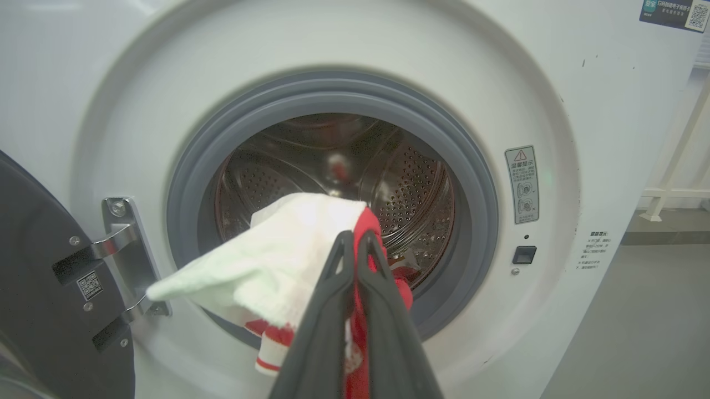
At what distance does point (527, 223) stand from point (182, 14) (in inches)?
13.78

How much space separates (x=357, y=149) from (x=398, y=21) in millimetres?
374

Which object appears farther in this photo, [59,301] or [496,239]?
[496,239]

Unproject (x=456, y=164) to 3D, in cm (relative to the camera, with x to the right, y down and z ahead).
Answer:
(9.1, -2.6, 24.5)

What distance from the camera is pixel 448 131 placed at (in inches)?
9.13

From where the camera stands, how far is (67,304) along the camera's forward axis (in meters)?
0.188

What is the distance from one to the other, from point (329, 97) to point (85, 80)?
17.7 centimetres

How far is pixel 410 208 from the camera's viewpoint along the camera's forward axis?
2.124 feet

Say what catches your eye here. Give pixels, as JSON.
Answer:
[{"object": "washing machine door", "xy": [34, 288]}]

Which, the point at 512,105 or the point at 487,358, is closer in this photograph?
the point at 512,105

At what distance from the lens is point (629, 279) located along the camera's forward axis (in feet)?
3.301

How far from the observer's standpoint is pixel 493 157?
248 mm

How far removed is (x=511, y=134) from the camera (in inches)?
9.44

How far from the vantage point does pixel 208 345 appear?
0.313m

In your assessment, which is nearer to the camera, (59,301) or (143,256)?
(59,301)

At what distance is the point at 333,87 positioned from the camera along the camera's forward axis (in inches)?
8.32

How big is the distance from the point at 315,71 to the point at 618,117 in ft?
0.851

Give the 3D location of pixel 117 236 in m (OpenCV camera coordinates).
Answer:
(-0.210, 0.037, 0.228)
